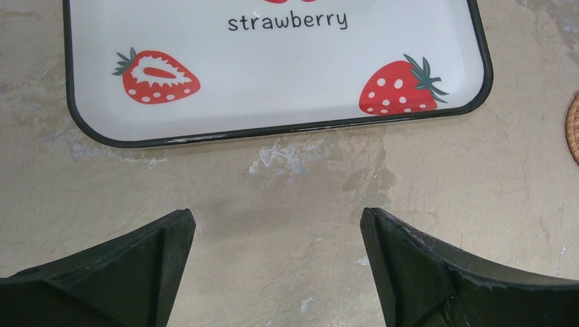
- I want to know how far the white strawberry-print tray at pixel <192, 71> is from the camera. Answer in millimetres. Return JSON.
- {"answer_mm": 243}
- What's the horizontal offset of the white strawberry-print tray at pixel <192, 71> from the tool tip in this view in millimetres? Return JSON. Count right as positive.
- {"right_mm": -77}
